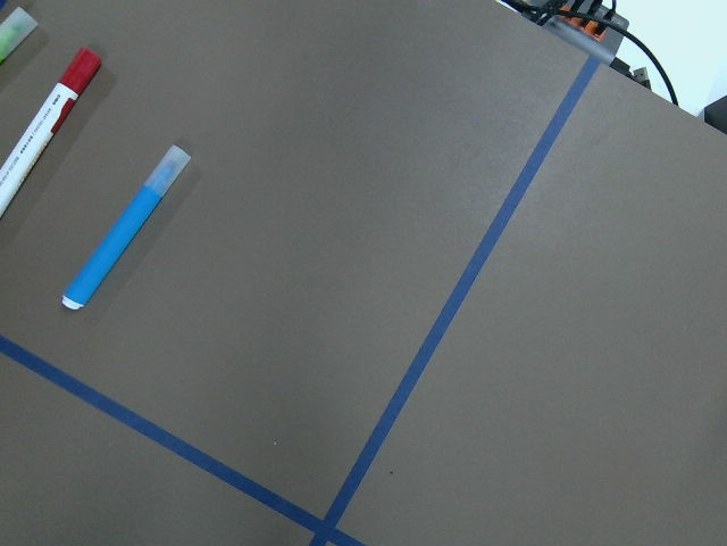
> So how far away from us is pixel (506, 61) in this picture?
The depth is 39.7 centimetres.
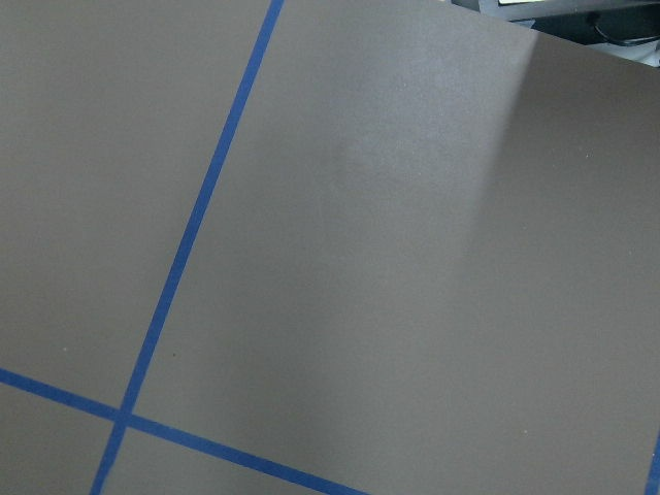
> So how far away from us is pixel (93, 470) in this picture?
The depth is 36.0 centimetres.
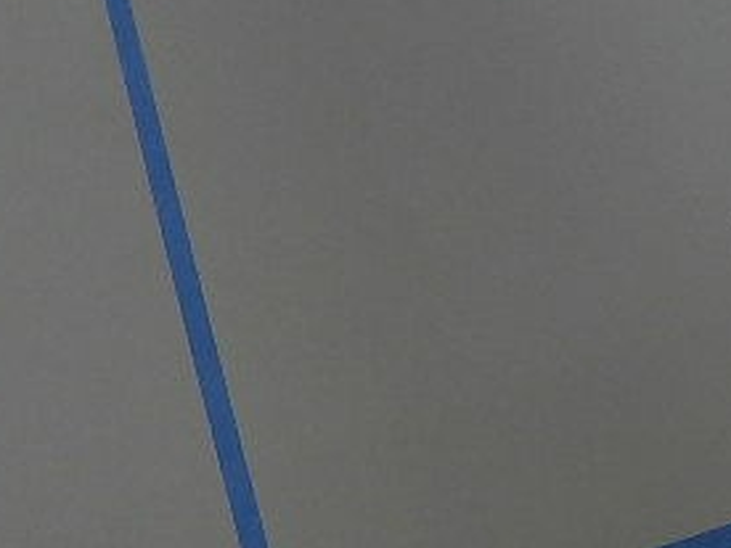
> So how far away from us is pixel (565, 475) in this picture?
The depth is 46.2 centimetres.
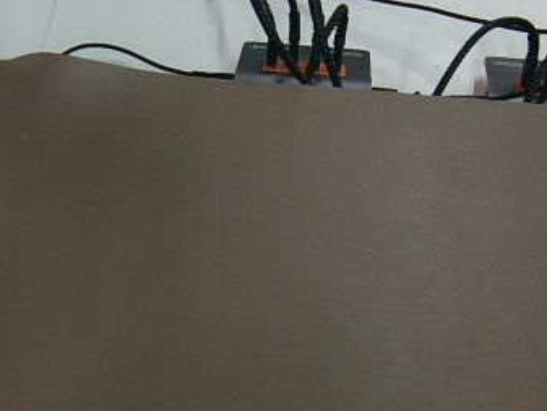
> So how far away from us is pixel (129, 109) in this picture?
The depth is 41.4 centimetres.
